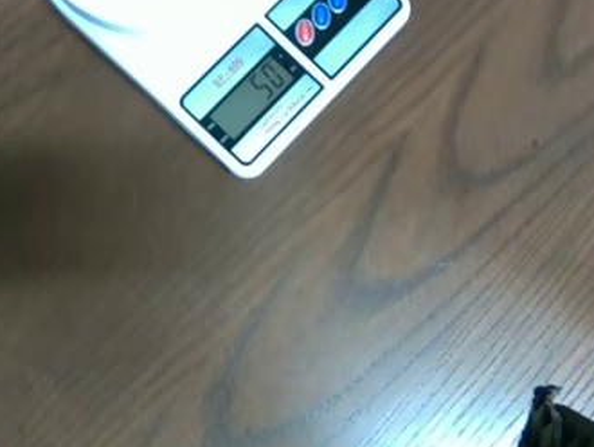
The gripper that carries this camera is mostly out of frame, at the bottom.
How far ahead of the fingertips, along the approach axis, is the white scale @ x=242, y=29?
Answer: roughly 11.4 in
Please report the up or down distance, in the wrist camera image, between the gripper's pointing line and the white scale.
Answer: 1.0 in up
